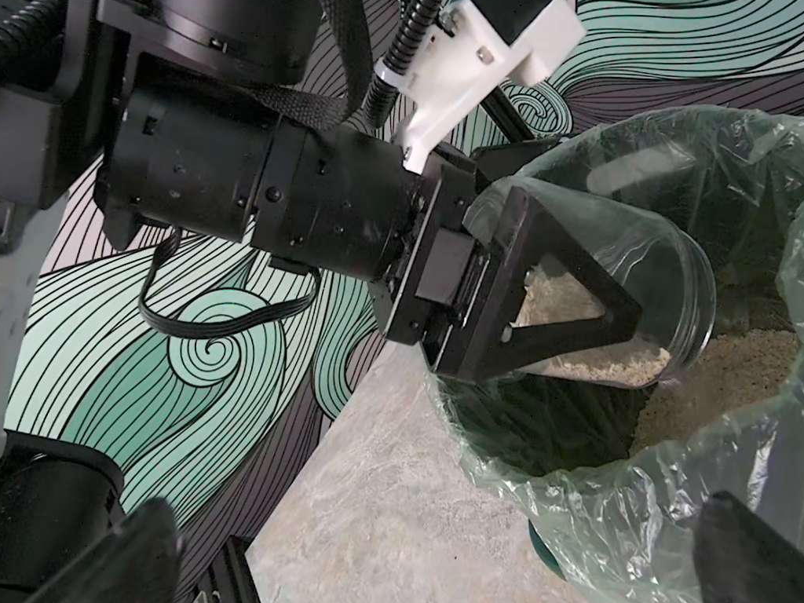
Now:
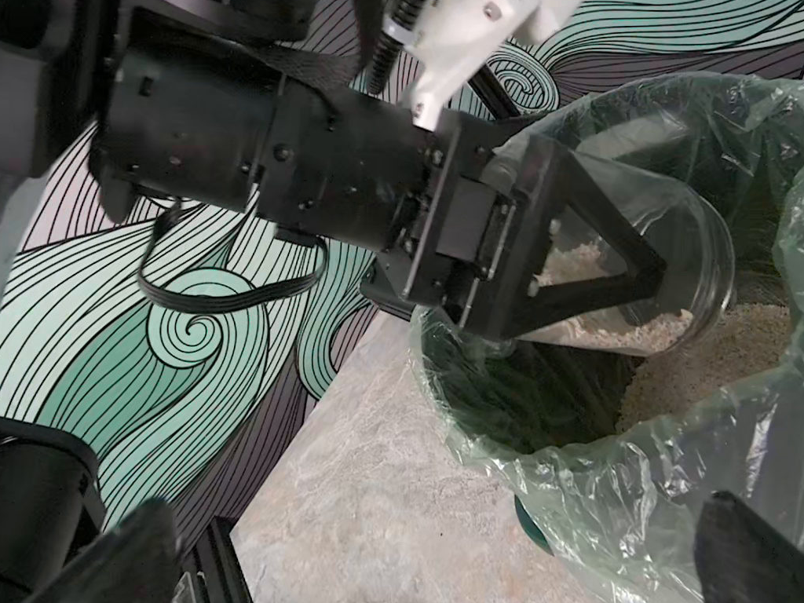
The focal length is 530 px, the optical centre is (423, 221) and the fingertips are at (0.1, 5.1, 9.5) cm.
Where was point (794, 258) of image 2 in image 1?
[795, 290]
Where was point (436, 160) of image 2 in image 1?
[420, 206]
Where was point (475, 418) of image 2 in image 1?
[488, 441]
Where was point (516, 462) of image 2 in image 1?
[527, 485]
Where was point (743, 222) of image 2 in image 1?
[752, 249]
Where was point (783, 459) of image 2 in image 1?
[783, 485]
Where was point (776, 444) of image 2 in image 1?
[777, 471]
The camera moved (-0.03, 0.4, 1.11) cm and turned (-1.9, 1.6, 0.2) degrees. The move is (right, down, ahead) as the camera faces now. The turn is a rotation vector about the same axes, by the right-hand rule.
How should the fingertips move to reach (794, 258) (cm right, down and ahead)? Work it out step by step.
Match in image 1: (795, 290)
Lens distortion: small
With the camera's turn undone = (795, 290) rotated by (1.9, -1.6, -0.2) degrees = (772, 270)
Shift in x = 772 − 794 = -22 px
Pixels from centre = 772 − 423 = 349 px
Depth = (focal length × move right − pixels from centre × move ahead) ÷ shift = (530 × (-0.03) − 349 × 1.11) ÷ (-22) = (-15.9 − 387.39) ÷ (-22) = -403.29 ÷ (-22) = 18.3 cm
Right of the camera = (x − centre x) × depth ÷ focal length = (794 − 423) × 18.3 ÷ 530 = 12.8 cm
Down from the camera = (y − centre y) × depth ÷ focal length = (258 − 221) × 18.3 ÷ 530 = 1.3 cm
Offset = (right, down, depth) − fingertips = (12.8, 1.3, 18.3) − (0.1, 5.1, 9.5) = (12.7, -3.8, 8.8) cm
Is that point where the fingertips would close? no
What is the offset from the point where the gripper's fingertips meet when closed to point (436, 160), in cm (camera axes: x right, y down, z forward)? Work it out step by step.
Match in image 1: (420, 206)
Lens distortion: small, but non-square pixels can throw off triangulation
Depth by eye ≈ 18.5 cm
Right of the camera = (x − centre x) × depth ÷ focal length = (436 − 423) × 18.5 ÷ 530 = 0.5 cm
Down from the camera = (y − centre y) × depth ÷ focal length = (160 − 221) × 18.5 ÷ 530 = -2.1 cm
Offset = (right, down, depth) − fingertips = (0.5, -2.1, 18.5) − (0.1, 5.1, 9.5) = (0.4, -7.2, 9.0) cm
Is that point where the fingertips would close? no
